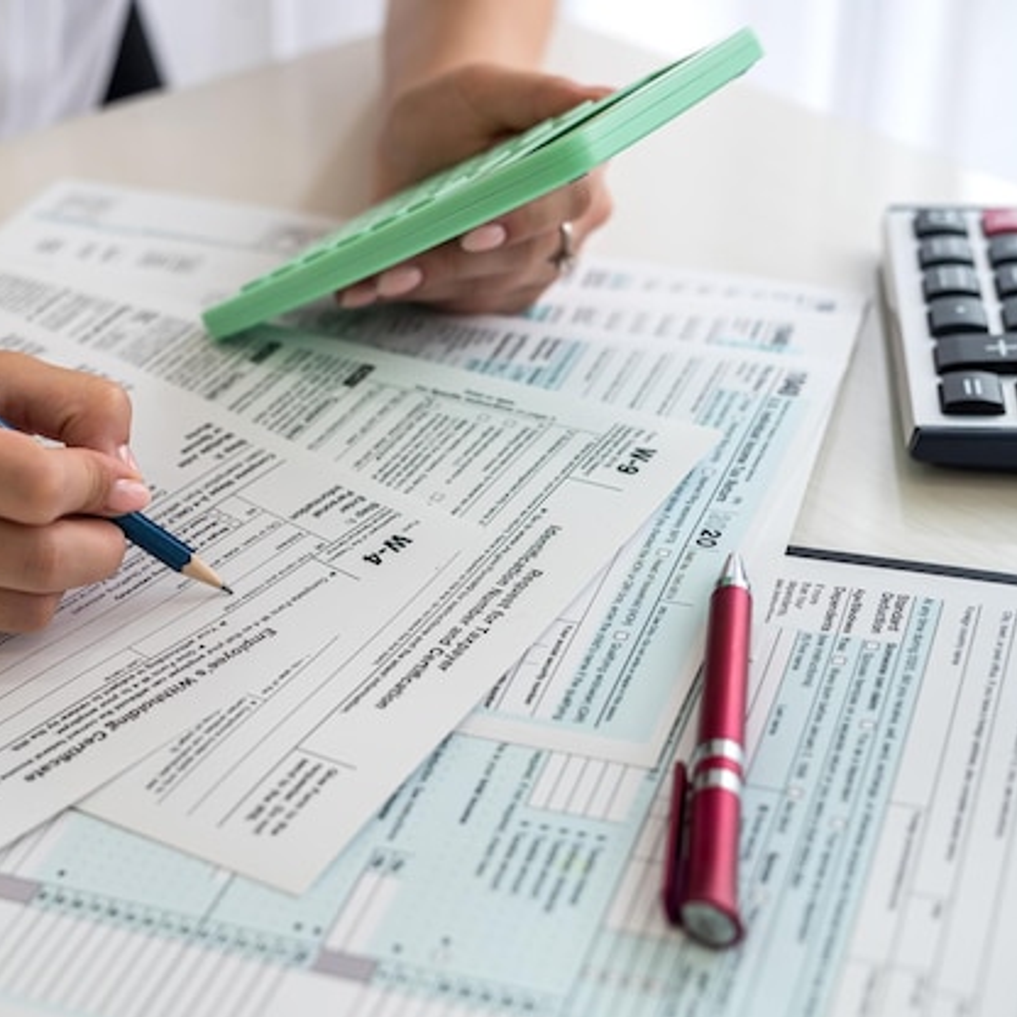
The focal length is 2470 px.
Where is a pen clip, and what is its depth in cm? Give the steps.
Pixel: (675, 844)
Edges: (673, 925), (680, 761)
Size in pixels = √((680 - 673)² + (925 - 761)²) = 164 px
Physical size ≈ 3.8 cm
Distance from the camera = focal length × physical size / size in pixels = 2470 × 3.8 / 164 = 57.2 cm
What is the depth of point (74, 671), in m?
0.65
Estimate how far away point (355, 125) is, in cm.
99.9
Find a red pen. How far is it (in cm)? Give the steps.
Pixel: (712, 778)
Edges: (697, 939), (732, 553)
Size in pixels = √((732 - 697)² + (939 - 553)²) = 388 px
Physical size ≈ 9.1 cm
Distance from the camera = focal length × physical size / size in pixels = 2470 × 9.1 / 388 = 57.9 cm
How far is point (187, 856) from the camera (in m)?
0.59
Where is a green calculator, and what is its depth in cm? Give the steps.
Pixel: (487, 187)
Edges: (209, 328), (756, 45)
Size in pixels = √((756 - 209)² + (328 - 45)²) = 616 px
Physical size ≈ 18.4 cm
Distance from the camera = focal length × physical size / size in pixels = 2470 × 18.4 / 616 = 73.8 cm
